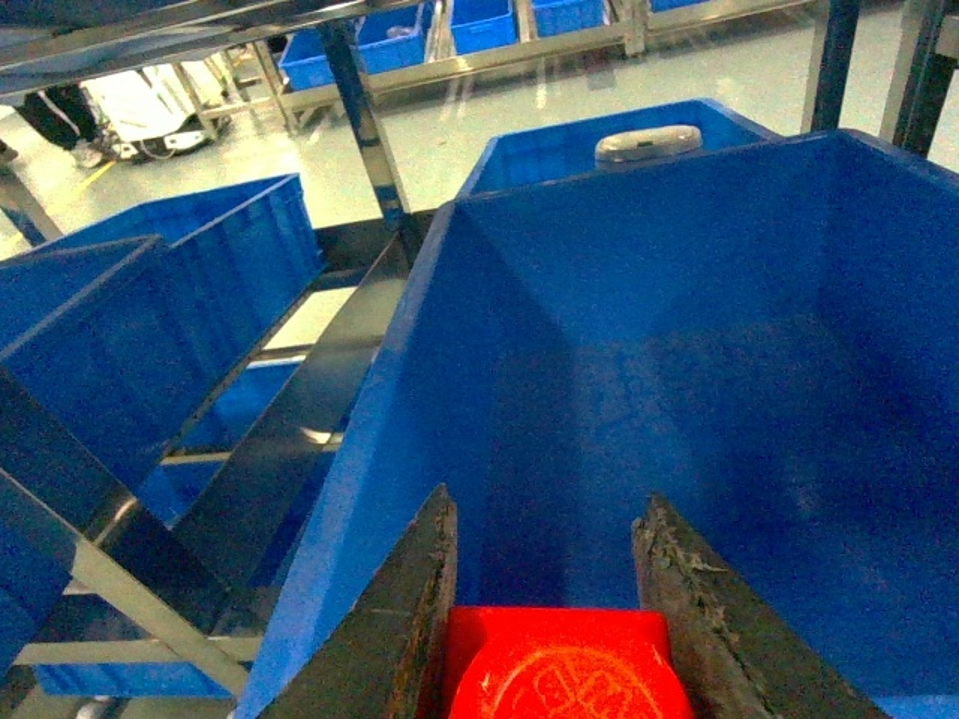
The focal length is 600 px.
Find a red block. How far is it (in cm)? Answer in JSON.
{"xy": [558, 665], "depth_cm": 7.0}
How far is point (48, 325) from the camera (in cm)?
46.2
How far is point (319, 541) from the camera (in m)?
0.215
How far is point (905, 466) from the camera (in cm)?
40.5
